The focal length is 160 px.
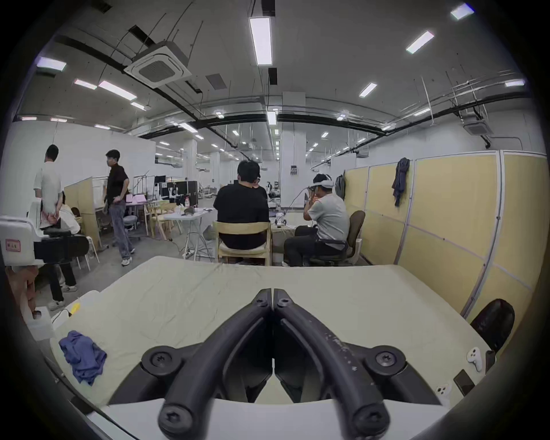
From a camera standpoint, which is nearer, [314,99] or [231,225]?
[231,225]

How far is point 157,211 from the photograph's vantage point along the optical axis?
9.626 feet

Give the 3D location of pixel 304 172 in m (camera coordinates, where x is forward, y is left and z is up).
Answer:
(6.395, -1.183, 1.951)

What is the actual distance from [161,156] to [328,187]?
28.072 ft

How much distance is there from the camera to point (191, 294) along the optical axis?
2.369 ft

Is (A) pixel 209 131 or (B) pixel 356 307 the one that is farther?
(A) pixel 209 131

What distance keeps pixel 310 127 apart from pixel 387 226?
632.8cm

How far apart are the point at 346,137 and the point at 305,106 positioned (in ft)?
9.572

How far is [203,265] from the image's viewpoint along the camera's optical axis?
3.389 feet

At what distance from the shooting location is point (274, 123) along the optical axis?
17.029ft

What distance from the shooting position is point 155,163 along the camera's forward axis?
5697mm

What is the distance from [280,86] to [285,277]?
7.262 metres

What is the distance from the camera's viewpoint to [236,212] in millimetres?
1328

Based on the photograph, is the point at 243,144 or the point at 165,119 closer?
the point at 165,119

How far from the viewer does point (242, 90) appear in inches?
206.98

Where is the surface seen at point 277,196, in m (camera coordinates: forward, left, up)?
(7.037, -0.076, 1.033)

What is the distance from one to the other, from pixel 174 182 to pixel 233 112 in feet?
12.164

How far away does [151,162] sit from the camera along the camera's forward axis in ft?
16.238

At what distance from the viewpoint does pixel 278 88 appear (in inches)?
211.32

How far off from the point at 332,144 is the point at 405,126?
3.800m

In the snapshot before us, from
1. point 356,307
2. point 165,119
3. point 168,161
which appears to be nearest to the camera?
point 356,307

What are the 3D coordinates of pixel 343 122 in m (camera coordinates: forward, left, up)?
(5.321, -2.715, 3.903)

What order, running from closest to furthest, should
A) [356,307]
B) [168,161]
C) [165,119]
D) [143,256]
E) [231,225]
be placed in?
[356,307] < [231,225] < [143,256] < [165,119] < [168,161]
